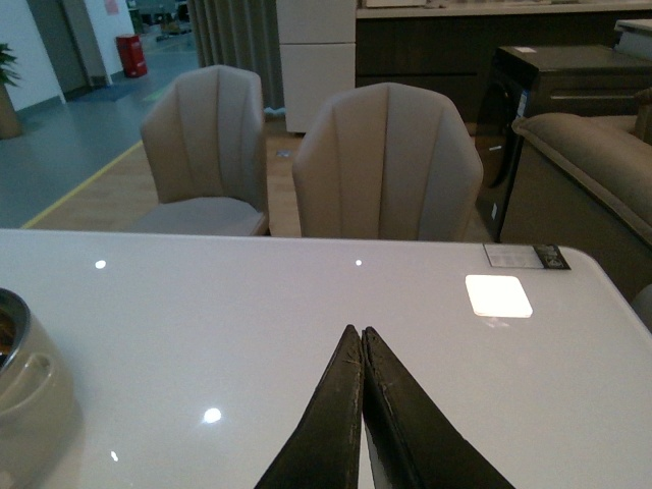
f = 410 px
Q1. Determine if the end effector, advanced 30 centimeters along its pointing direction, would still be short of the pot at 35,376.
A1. no

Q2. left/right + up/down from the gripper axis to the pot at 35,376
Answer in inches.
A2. 11.3 to the left, 8.9 down

